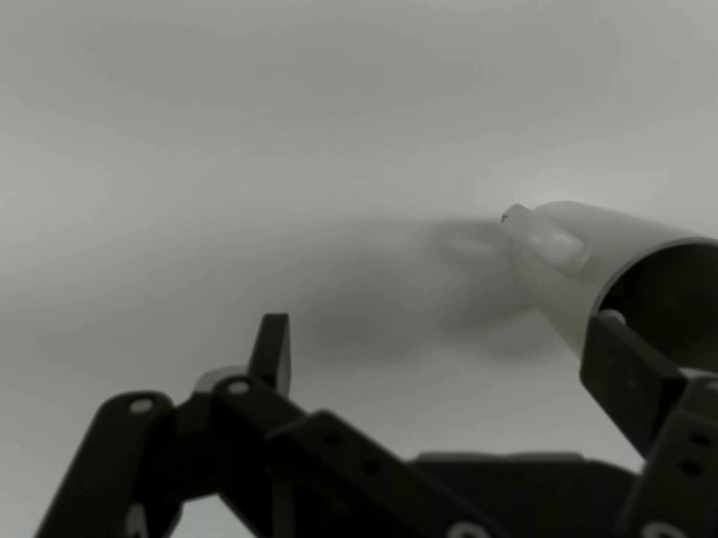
### depth from camera for point (13, 114)
I need it in cm.
I'd say 31.5 centimetres.

### Can you tell how far point (511, 157) is from the camera in cm?
Depth: 35.0 centimetres.

### Distance between point (452, 119) and point (31, 414) please
I need it in cm.
Approximately 35.0 centimetres.

### Report the point-to-point distance between point (13, 114) and point (511, 157). I need it in cm.
30.1 centimetres

### Looking at this photo, what's the depth of point (452, 119) in cm?
33.9 centimetres or so.

### please estimate depth for point (689, 84)
I need it in cm.
That's 34.5 centimetres.

